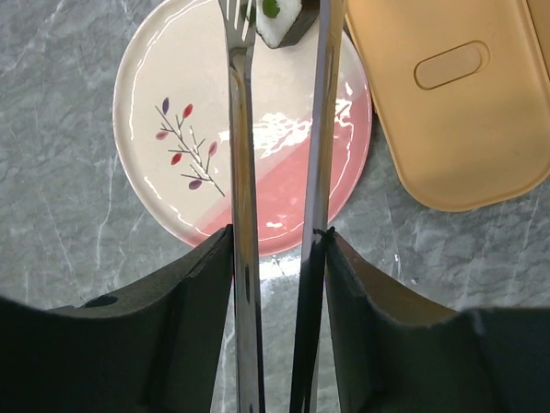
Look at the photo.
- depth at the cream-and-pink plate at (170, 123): 29.1 cm
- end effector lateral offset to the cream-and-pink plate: 9.5 cm to the left
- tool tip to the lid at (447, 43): 17.6 cm
